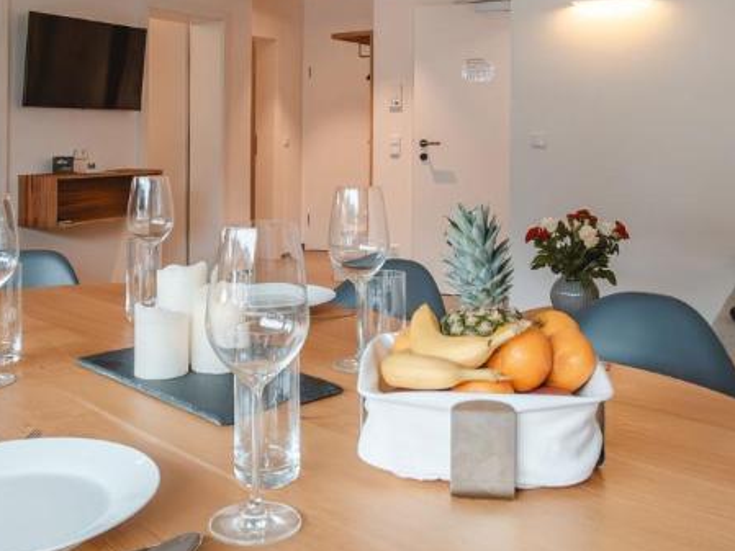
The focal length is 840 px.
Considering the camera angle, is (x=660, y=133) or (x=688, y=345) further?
(x=660, y=133)

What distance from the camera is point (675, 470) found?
37.2 inches

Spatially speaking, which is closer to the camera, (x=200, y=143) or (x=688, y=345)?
(x=688, y=345)

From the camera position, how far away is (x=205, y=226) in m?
6.81

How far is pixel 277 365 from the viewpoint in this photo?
0.80 metres

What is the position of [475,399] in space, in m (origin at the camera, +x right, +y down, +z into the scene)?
(0.11, 0.12, 0.85)

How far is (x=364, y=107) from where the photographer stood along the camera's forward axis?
7468mm

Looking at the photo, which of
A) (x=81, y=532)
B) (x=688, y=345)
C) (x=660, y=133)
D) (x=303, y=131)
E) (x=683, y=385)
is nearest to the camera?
(x=81, y=532)

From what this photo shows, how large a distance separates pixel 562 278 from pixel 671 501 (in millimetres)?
2900

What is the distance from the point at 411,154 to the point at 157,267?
15.7ft

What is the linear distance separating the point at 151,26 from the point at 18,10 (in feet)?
6.99

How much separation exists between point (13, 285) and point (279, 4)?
6.59 meters

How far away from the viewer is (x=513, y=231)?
15.8 ft

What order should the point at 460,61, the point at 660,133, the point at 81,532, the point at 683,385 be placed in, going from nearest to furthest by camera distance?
the point at 81,532 → the point at 683,385 → the point at 660,133 → the point at 460,61

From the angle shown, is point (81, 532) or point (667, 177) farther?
point (667, 177)

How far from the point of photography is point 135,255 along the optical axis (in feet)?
4.64

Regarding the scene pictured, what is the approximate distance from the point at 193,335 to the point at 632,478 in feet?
2.04

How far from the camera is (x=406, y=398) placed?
0.87m

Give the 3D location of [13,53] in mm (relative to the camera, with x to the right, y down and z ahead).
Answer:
(-2063, -1301, 4705)

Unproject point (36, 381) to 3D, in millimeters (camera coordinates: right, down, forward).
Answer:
(-478, 148, 1227)

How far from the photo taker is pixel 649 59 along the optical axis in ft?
13.9

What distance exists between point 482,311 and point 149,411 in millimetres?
453

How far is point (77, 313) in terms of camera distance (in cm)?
170
